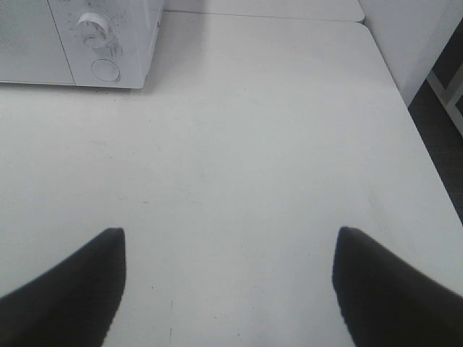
In a list sorted by increasing x-coordinate, would an object exactly at the image centre come after or before the power knob seen at column 95, row 30?
[A] before
[B] after
[B]

If the image were flipped top to bottom before planning, on which side, right or left, would the power knob seen at column 95, row 30 appear?
[A] right
[B] left
[B]

